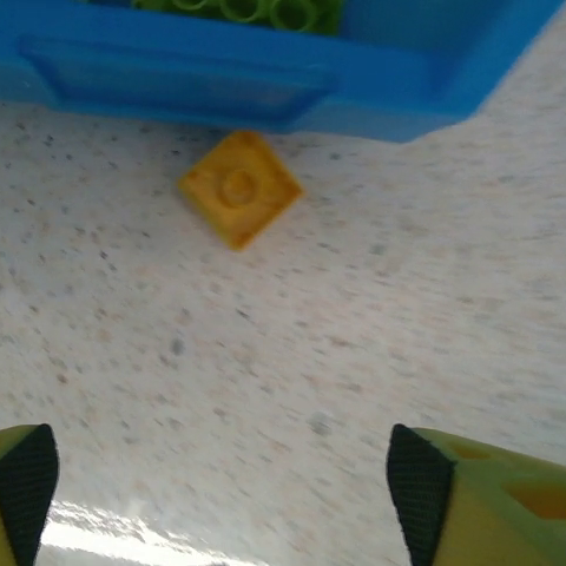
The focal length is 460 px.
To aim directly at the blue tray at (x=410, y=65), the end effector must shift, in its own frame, up.
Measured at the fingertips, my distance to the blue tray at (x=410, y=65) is 0.102 m.
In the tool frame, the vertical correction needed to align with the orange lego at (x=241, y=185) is 0.031 m up.
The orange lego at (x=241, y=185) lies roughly 0.092 m from the fingertips.
